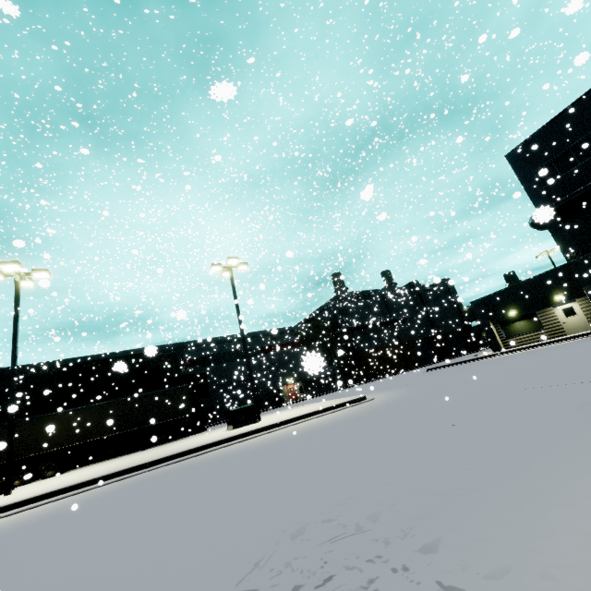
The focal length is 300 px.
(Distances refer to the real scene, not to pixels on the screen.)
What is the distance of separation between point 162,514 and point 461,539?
4.30 m

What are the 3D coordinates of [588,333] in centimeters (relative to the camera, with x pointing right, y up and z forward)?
(1898, -248, 1912)

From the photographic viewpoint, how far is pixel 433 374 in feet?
74.4

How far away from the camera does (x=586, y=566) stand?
1539mm

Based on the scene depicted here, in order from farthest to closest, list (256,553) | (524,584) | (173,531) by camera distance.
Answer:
(173,531), (256,553), (524,584)

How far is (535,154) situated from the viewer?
23.0 metres

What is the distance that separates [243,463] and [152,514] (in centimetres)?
257

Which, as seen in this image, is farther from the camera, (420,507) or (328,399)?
(328,399)

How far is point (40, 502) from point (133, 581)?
924 cm

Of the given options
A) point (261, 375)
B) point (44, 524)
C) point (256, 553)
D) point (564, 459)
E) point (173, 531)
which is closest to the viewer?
point (256, 553)

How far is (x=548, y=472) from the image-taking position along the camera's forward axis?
8.55ft

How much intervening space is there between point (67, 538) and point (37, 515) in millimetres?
4144

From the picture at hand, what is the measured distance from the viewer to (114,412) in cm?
2105

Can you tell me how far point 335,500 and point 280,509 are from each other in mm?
683

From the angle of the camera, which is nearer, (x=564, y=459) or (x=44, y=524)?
(x=564, y=459)

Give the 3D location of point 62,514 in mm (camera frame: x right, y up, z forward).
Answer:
(-5104, -4801, 6469)

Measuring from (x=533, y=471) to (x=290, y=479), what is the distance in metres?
3.14

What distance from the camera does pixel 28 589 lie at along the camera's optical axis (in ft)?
9.98

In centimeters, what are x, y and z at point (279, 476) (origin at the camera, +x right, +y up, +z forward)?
(-26, -297, 484)

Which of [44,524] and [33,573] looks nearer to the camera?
[33,573]

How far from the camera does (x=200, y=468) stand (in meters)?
7.73

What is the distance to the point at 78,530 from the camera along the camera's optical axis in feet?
15.8

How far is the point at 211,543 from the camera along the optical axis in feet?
9.77
